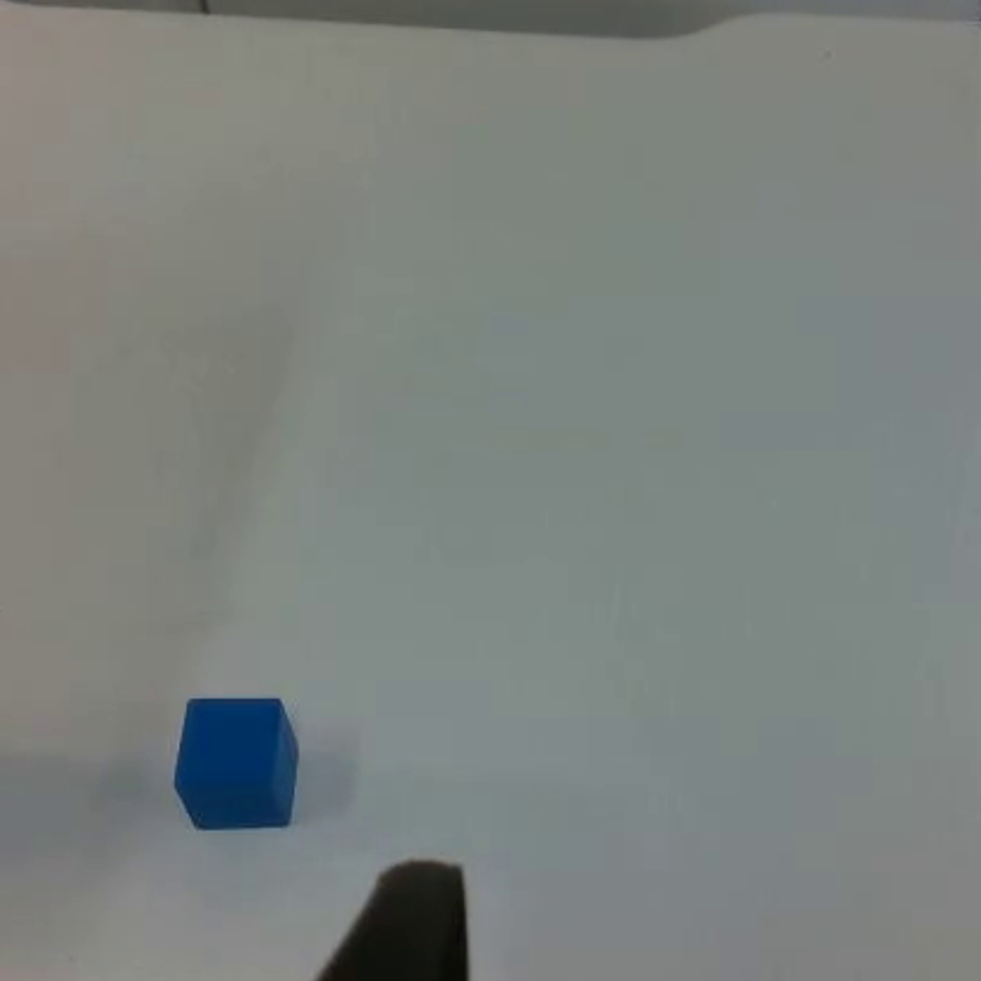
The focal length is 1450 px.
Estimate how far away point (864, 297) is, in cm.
53.1
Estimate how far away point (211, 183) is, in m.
0.584
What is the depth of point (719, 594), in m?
0.447
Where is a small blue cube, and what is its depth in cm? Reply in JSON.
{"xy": [238, 762], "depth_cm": 38.7}
